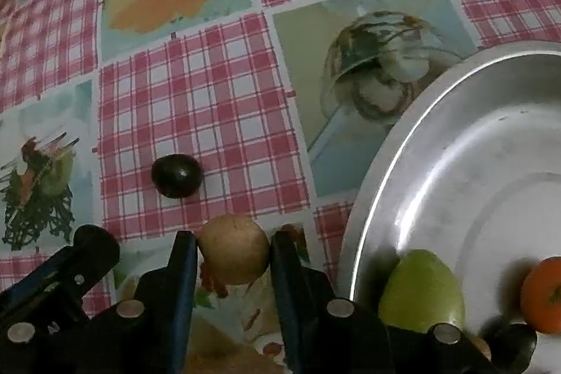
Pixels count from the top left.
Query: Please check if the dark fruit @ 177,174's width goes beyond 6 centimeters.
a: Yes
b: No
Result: b: No
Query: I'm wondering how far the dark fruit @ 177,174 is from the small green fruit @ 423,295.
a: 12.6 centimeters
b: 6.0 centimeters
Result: a: 12.6 centimeters
